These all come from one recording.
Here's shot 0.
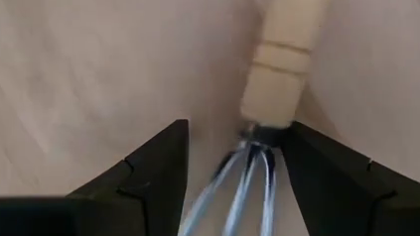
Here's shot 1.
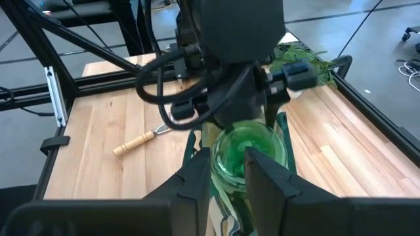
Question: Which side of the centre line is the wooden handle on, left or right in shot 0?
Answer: Right.

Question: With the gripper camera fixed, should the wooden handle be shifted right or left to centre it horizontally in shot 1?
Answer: Right.

